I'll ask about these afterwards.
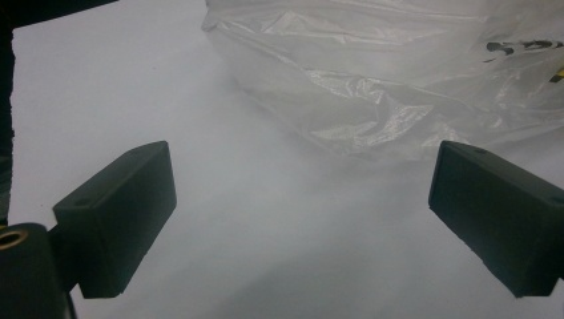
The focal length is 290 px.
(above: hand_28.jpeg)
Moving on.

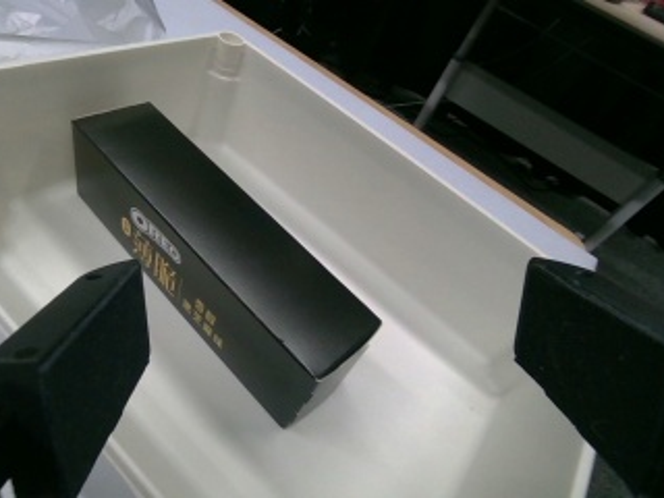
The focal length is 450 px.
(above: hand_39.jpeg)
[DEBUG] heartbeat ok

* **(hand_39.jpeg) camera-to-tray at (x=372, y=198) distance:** 29.6cm
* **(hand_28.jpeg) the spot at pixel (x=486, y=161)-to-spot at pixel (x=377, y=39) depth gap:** 6.9cm
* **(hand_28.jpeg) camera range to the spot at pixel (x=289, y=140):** 17.6cm
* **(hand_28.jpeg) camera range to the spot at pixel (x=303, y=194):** 14.8cm
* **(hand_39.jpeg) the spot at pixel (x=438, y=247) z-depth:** 28.5cm
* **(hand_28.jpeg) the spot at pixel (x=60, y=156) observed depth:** 18.4cm
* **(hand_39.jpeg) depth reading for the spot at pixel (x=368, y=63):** 199.6cm
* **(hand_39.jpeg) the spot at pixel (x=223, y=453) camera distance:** 20.0cm
